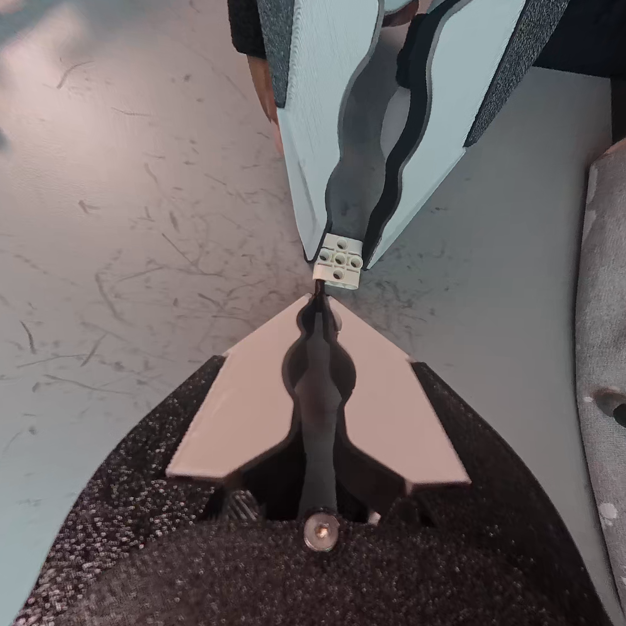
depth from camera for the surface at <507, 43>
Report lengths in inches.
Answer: 4
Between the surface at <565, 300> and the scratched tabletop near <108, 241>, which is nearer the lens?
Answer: scratched tabletop near <108, 241>
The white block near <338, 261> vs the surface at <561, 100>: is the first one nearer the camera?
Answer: Yes
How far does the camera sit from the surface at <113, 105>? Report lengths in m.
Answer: 0.16
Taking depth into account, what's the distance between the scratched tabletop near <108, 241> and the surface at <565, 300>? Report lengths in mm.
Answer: 249
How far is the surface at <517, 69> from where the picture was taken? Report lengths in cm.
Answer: 11
